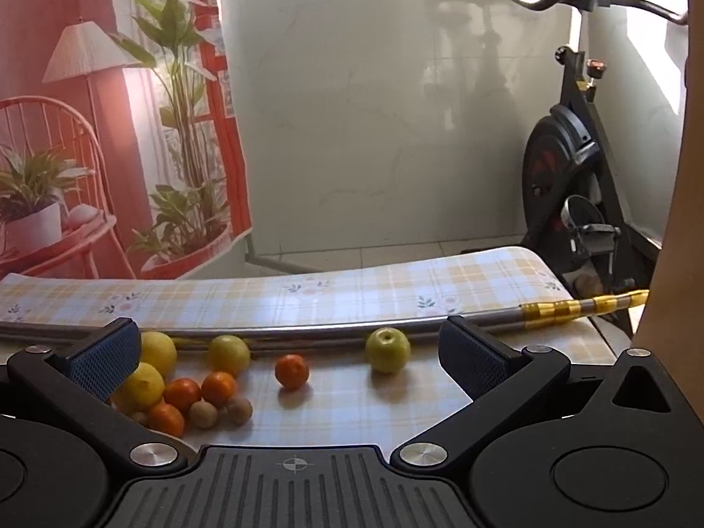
With the gripper opened to 10 cm, will the green apple fit between the fingers?
yes

how far away is the green apple at [388, 349] from the metal pole at [311, 329]
[centimetres]
About 9.6 cm apart.

